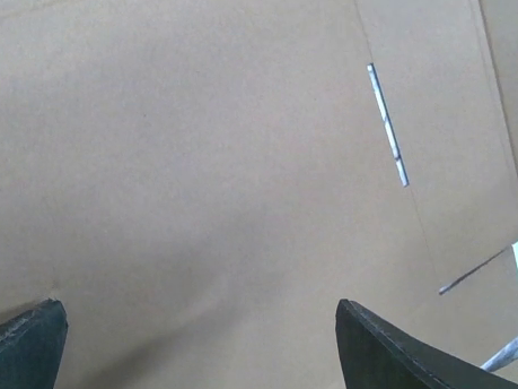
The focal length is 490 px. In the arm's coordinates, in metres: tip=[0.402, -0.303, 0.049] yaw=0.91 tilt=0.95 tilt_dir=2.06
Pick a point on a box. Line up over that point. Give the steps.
Box: at (89, 138)
Where the gripper would land: (165, 300)
Gap right in the image ~ -0.026 m
Gap up in the image ~ 0.053 m
Image right, in the arm's axes = (cos(yaw), sin(yaw)) = (cos(0.91), sin(0.91)) = (0.614, 0.790)
Image up, in the arm's axes = (-sin(yaw), cos(yaw)) = (-0.790, 0.614)
Move = gap right * image right + gap up * image up = -0.026 * (0.614, 0.790) + 0.053 * (-0.790, 0.614) = (-0.058, 0.012) m
New position = tip + move = (0.402, -0.303) + (-0.058, 0.012) = (0.344, -0.291) m
Distance to move = sqrt((-0.058)**2 + 0.012**2) = 0.059 m
Lined up to begin with (within 0.02 m)? 0.059 >= 0.02, so no
